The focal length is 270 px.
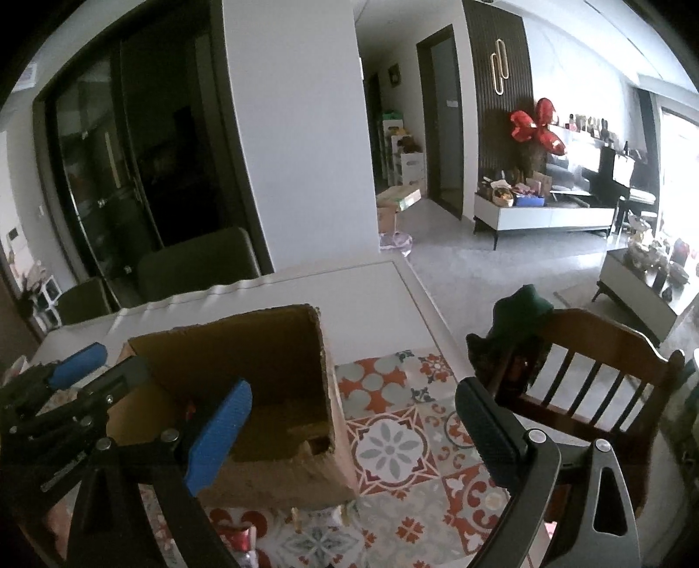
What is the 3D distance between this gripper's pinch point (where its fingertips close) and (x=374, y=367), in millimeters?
240

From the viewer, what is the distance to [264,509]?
213 mm

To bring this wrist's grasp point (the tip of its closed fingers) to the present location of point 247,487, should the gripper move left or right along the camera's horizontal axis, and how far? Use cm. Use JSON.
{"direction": "left", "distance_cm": 7.8}

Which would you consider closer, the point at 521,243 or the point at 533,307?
the point at 533,307

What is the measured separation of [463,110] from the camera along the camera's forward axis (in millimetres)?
1816

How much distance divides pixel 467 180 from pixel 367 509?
2606mm

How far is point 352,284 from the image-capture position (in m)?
0.529

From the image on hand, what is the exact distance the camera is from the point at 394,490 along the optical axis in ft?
0.737

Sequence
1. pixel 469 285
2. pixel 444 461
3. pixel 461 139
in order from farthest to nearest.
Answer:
pixel 461 139 → pixel 469 285 → pixel 444 461

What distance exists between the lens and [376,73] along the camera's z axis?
3121 mm

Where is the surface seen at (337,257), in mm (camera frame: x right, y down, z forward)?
(-88, -238, 1454)

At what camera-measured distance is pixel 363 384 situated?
1.119 ft

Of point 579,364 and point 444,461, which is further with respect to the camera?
point 579,364

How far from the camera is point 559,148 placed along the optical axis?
147.5cm

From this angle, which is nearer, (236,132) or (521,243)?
(236,132)

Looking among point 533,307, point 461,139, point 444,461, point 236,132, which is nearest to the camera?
point 444,461

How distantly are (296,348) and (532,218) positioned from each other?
7.676 ft

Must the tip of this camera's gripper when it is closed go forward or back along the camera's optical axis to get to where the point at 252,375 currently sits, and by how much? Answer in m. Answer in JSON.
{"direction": "forward", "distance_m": 0.147}

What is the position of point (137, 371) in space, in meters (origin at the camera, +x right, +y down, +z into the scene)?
(-0.128, 0.042, 0.117)

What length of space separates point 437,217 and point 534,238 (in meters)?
1.050

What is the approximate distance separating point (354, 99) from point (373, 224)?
0.659 m

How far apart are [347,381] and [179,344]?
216 millimetres

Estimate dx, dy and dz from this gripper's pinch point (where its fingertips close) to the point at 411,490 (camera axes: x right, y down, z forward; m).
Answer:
(0.058, 0.158, 0.093)

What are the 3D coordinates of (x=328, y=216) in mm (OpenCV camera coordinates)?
(-125, -424, 1307)

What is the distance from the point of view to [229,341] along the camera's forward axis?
0.806 ft

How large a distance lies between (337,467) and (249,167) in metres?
1.282

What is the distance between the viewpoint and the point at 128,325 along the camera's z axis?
517 millimetres
